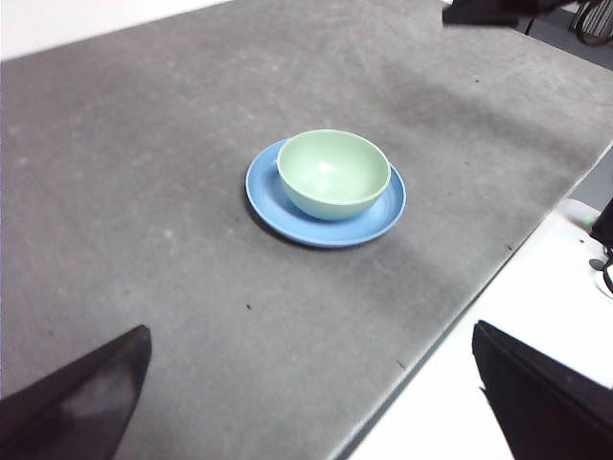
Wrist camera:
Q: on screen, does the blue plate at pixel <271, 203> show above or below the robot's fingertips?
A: The blue plate at pixel <271, 203> appears above the robot's fingertips in the photo.
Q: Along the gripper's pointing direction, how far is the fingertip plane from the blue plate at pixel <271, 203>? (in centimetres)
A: Approx. 40.2cm.
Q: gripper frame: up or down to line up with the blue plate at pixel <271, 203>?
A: It's down in the gripper's frame.
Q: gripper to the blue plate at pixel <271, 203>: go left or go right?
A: Looks like left.
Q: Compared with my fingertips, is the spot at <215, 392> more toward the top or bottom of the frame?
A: The spot at <215, 392> is nearer the bottom of the frame than the fingertips.
